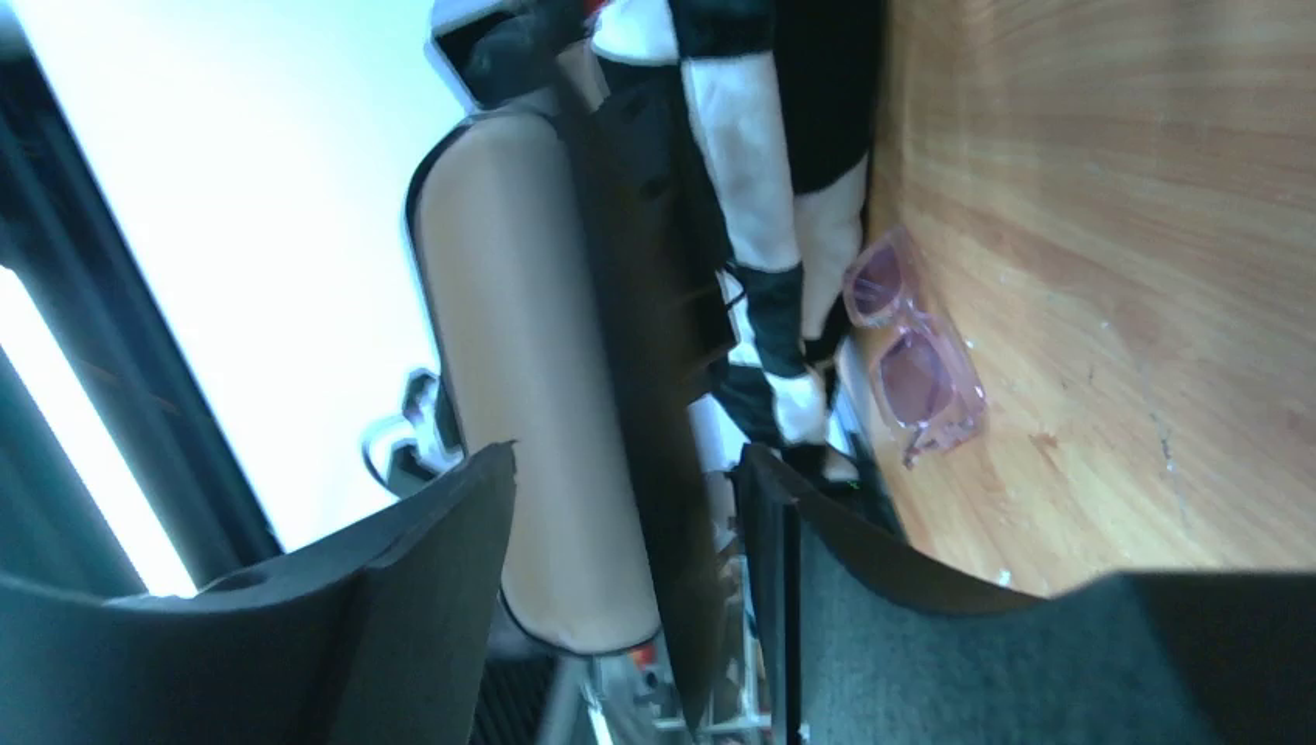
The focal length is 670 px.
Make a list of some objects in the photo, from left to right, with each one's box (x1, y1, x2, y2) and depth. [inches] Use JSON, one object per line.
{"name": "black and white cloth", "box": [591, 0, 885, 478], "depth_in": 13.0}
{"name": "pink sunglasses", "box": [843, 227, 987, 467], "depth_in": 12.0}

